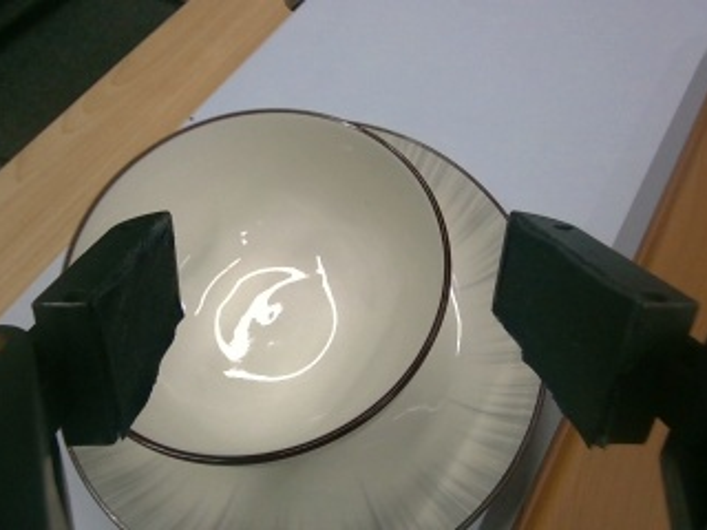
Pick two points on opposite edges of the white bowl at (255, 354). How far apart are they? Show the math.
Actual size ≈ 12.4 cm
Edges: (220, 117), (323, 441)
Size in the image = √((323 − 220)² + (441 − 117)²) = 340 px
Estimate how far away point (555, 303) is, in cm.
9.0
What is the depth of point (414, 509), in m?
0.15
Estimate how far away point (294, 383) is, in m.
0.19
